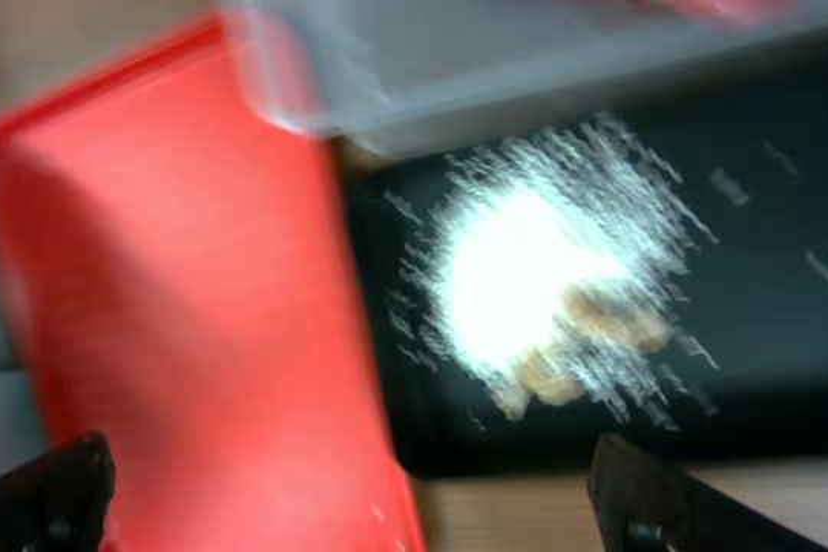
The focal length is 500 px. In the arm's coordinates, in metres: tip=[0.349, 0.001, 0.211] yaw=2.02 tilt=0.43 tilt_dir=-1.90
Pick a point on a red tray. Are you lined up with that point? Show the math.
Red tray: at (163, 204)
Going straight down, the gripper lands at: (465, 289)
Error right in the picture ≈ -0.216 m
Error up in the picture ≈ 0.050 m
Picture right, in the arm's axes = (cos(yaw), sin(yaw)) = (cos(2.02), sin(2.02)) = (-0.434, 0.901)
Picture up, in the arm's axes = (-sin(yaw), cos(yaw)) = (-0.901, -0.434)
Move = error right · picture right + error up · picture up = -0.216 · (-0.434, 0.901) + 0.050 · (-0.901, -0.434) = (0.049, -0.216) m
Target = tip + move = (0.349, 0.001) + (0.049, -0.216) = (0.398, -0.215) m
Length of the move = √(0.049² + (-0.216)²) = 0.221 m
Lined up (within 0.02 m)? 0.221 ≥ 0.02, so no
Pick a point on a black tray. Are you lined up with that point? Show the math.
Black tray: at (759, 129)
Going straight down, the gripper lands at: (465, 289)
Error right in the picture ≈ 0.139 m
Error up in the picture ≈ 0.087 m
Picture right, in the arm's axes = (cos(yaw), sin(yaw)) = (cos(2.02), sin(2.02)) = (-0.434, 0.901)
Picture up, in the arm's axes = (-sin(yaw), cos(yaw)) = (-0.901, -0.434)
Move = error right · picture right + error up · picture up = 0.139 · (-0.434, 0.901) + 0.087 · (-0.901, -0.434) = (-0.139, 0.087) m
Target = tip + move = (0.349, 0.001) + (-0.139, 0.087) = (0.210, 0.088) m
Length of the move = √((-0.139)² + 0.087²) = 0.164 m
Lined up (within 0.02 m)? 0.164 ≥ 0.02, so no
